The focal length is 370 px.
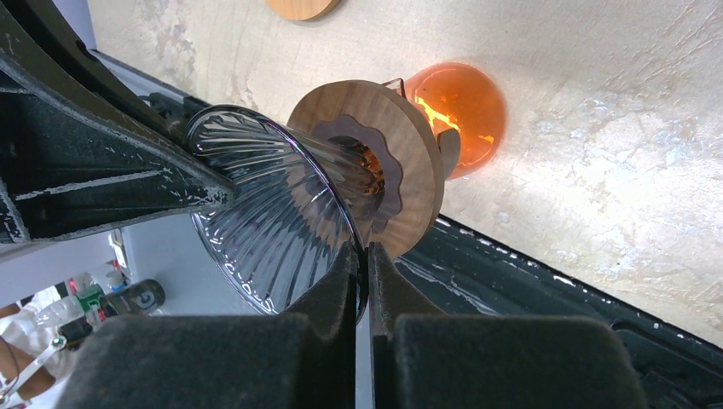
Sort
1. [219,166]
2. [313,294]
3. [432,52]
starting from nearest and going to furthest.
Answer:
[313,294], [219,166], [432,52]

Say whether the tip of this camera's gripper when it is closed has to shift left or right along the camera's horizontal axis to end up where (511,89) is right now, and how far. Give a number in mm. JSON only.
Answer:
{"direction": "right", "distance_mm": 107}

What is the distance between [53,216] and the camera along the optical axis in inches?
5.90

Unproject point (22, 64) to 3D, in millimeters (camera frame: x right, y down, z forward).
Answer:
(-104, -44, 111)

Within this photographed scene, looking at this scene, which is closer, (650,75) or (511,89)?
(650,75)

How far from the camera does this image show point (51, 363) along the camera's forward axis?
1278 millimetres

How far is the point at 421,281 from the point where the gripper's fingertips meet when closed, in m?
0.238

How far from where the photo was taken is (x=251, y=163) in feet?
0.569

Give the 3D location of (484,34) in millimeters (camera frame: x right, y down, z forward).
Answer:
(84, -128, 266)

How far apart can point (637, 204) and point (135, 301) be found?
81.9cm

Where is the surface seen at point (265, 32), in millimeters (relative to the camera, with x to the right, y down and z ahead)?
(-105, -182, 377)

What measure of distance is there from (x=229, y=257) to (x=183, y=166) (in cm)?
5.5

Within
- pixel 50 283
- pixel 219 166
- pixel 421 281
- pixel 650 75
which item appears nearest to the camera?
pixel 219 166

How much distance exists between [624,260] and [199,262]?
0.600 metres

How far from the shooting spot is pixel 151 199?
16.5 cm

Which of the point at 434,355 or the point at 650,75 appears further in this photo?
the point at 650,75

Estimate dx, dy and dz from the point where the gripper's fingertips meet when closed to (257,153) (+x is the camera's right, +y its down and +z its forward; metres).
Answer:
(-0.049, -0.041, 0.020)

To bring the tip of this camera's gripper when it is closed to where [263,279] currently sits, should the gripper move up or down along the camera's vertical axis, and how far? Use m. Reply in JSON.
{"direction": "down", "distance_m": 0.020}

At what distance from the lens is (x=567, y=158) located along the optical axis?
0.873 feet

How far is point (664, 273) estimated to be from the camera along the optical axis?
0.849 feet

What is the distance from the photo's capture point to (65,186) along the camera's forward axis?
14.1 cm

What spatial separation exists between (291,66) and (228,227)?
0.242 metres

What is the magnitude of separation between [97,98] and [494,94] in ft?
0.799

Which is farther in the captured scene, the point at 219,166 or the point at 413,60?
the point at 413,60

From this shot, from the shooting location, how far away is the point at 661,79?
0.728 feet

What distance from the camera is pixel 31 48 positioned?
0.116m

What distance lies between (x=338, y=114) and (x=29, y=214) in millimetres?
135
